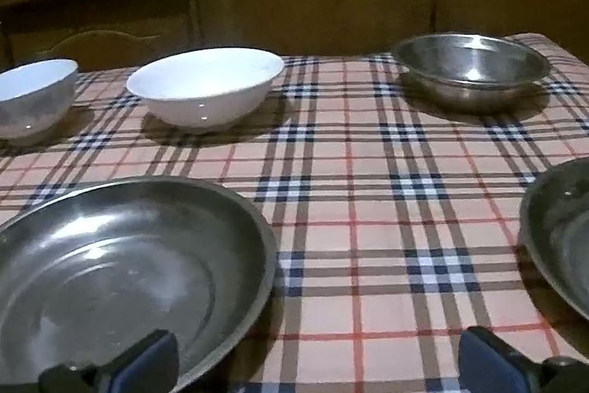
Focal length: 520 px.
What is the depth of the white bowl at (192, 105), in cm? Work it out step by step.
True span ~ 12.0 cm
Opposite edges: (138, 97), (272, 82)
Span in pixels = sqrt((272 - 138)**2 + (97 - 82)**2) = 135 px
Distance from the camera = focal length * true span / span in pixels = 520 * 12.0 / 135 = 46.2 cm
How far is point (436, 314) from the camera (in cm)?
27.1
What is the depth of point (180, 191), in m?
0.347
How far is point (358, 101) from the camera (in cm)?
53.7
